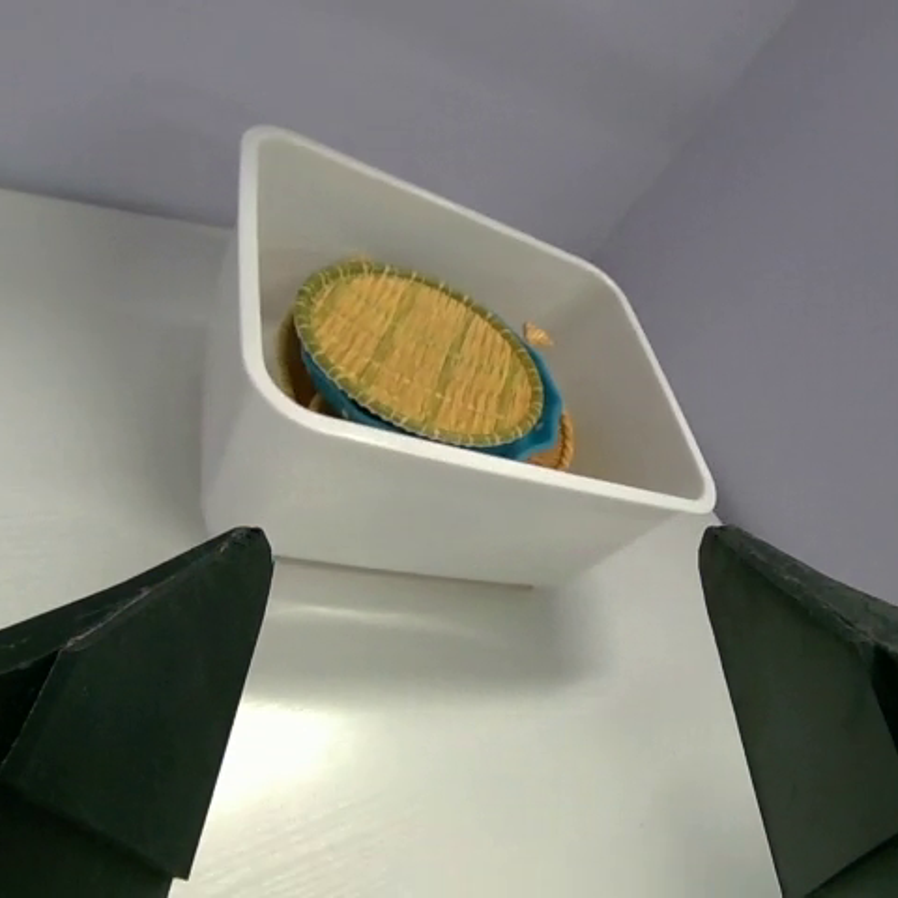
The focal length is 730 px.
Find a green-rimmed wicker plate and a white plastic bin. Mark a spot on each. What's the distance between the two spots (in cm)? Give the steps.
Green-rimmed wicker plate: pixel (427, 360), depth ≈ 49.8 cm
White plastic bin: pixel (341, 494), depth ≈ 41.0 cm
Gap across the image ≈ 9.5 cm
Depth gap = 49.8 - 41.0 = 8.8 cm
Distance = √(gap across the image² + depth gap²) = √(9.5² + 8.8²) = 12.9 cm
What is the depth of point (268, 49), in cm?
56.6
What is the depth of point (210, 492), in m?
0.441
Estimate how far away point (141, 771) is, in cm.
10.0
